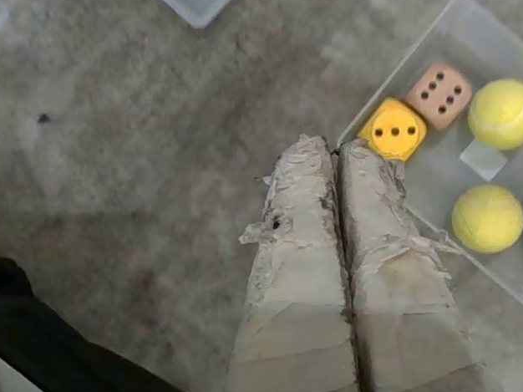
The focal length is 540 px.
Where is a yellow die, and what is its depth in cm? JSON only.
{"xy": [394, 128], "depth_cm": 49.9}
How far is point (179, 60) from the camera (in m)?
0.553
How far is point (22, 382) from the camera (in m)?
0.328
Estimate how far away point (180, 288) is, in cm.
56.6
